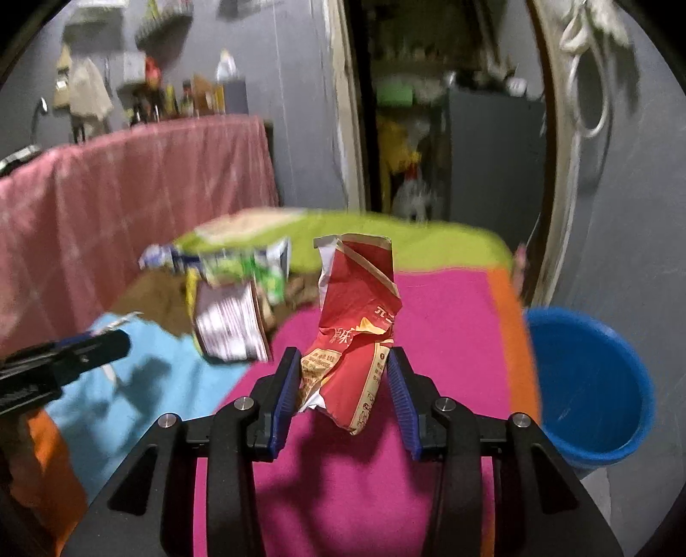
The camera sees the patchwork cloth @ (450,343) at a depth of 17.5 centimetres.
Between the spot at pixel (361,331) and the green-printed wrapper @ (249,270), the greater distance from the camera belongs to the green-printed wrapper @ (249,270).
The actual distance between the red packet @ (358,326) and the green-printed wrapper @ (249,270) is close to 15.9 centimetres.
